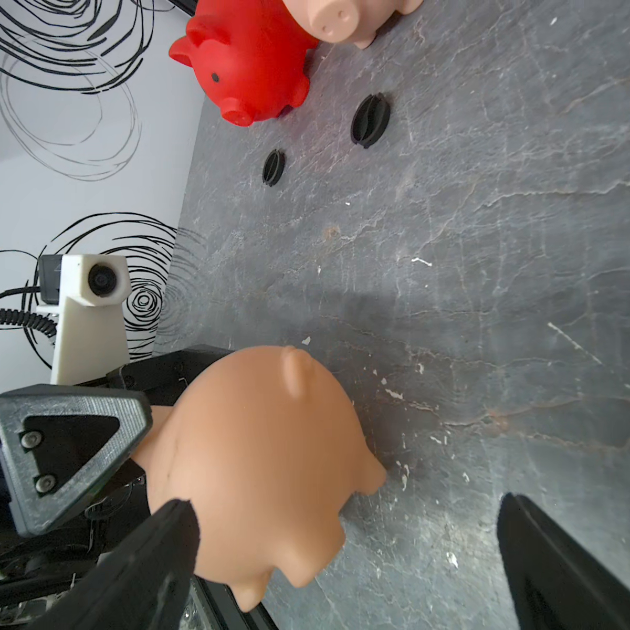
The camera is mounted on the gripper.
In the gripper's camera frame, the direction toward the red piggy bank seen at (243, 46) is up.
Aligning the TCP with the peach-tan piggy bank seen at (257, 447) requires a shift to the left.
The left-right offset of the red piggy bank seen at (243, 46) with respect to the end effector is 0.090 m left.
